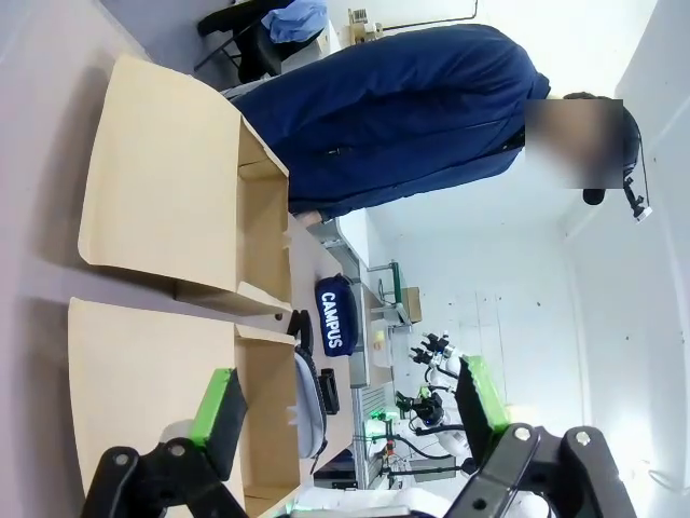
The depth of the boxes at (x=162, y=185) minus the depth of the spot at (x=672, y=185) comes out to -1.39 m.
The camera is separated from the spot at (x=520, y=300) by 3.38 m.
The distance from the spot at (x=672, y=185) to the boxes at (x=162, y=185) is 2.60 m.
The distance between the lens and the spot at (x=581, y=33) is 1.76 m.
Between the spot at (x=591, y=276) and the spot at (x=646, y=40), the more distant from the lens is the spot at (x=591, y=276).
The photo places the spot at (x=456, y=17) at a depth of 1.97 m.
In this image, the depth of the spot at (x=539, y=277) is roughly 3.39 m.
